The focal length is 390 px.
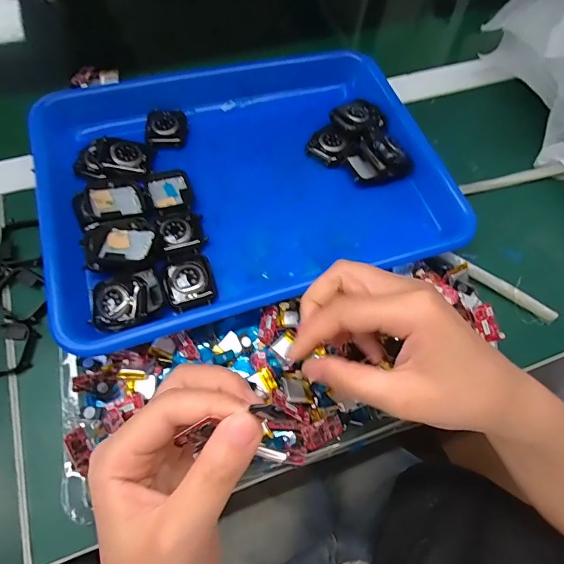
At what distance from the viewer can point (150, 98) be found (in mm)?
373

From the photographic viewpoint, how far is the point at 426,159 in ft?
1.122

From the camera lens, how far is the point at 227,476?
14.5 cm

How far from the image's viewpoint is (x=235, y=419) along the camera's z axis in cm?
15.1

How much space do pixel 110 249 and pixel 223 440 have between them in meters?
0.191

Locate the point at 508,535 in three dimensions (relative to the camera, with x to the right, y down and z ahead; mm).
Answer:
(182, 204, 310)

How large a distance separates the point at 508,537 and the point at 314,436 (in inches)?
7.78

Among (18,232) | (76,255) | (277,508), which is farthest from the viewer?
(277,508)

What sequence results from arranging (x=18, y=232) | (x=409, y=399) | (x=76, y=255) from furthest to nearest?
(x=18, y=232)
(x=76, y=255)
(x=409, y=399)

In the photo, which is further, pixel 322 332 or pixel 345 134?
pixel 345 134

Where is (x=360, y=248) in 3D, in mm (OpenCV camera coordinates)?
(66, -28, 321)

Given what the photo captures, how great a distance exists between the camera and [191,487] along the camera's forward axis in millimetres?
147

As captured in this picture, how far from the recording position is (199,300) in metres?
0.287

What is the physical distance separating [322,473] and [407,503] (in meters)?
0.092

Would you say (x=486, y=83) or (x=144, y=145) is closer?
(x=144, y=145)

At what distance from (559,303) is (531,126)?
0.588 ft

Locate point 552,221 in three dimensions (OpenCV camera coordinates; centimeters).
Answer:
(24.8, -5.6, 35.4)

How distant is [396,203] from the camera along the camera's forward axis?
33.5 cm

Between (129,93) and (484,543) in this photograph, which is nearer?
(484,543)

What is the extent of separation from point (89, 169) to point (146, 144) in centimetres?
5.3

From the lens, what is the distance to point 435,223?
33.0 centimetres

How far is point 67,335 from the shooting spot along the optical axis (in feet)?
0.841

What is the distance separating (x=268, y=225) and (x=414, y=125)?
16.6cm
